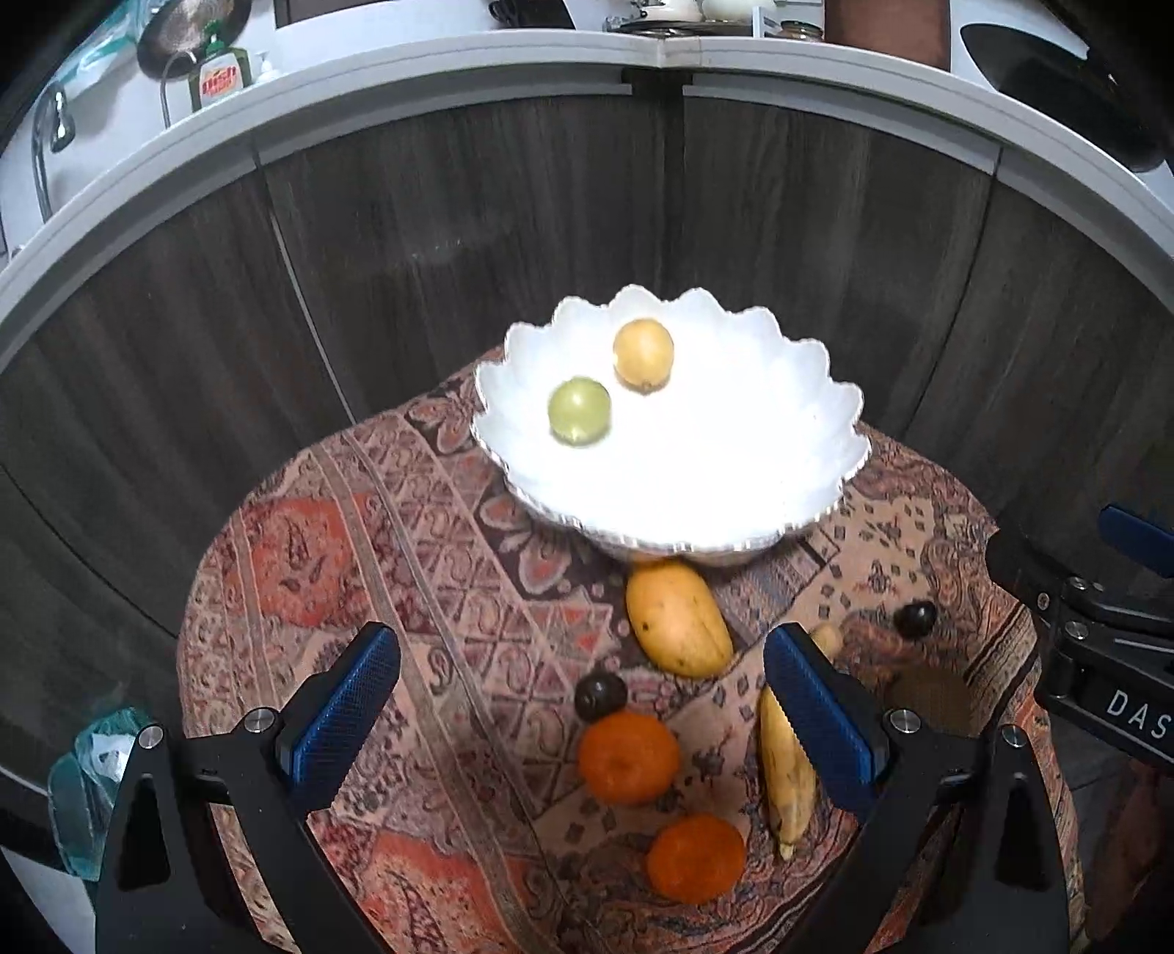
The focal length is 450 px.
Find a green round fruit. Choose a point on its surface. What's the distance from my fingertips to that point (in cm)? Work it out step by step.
Where the fingertips would meet: at (581, 616), depth ≈ 13.1 cm
Green round fruit: at (580, 402), depth ≈ 31.9 cm
Forward = object depth − fingertip depth = 31.9 − 13.1 = 18.8 cm
Right of the fingertips ≈ -0.1 cm
Down from the fingertips ≈ -10.3 cm
Distance = √(forward² + right² + down²) = √(18.8² + (-0.1)² + (-10.3)²) = 21.4 cm
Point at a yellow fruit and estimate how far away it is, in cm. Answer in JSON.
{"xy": [674, 617], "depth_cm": 23.0}
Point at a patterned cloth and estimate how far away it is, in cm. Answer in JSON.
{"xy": [462, 829], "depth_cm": 18.3}
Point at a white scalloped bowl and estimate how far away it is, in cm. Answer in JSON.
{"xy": [715, 465], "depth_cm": 33.2}
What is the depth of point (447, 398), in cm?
40.5
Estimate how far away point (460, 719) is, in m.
0.225
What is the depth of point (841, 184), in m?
0.291
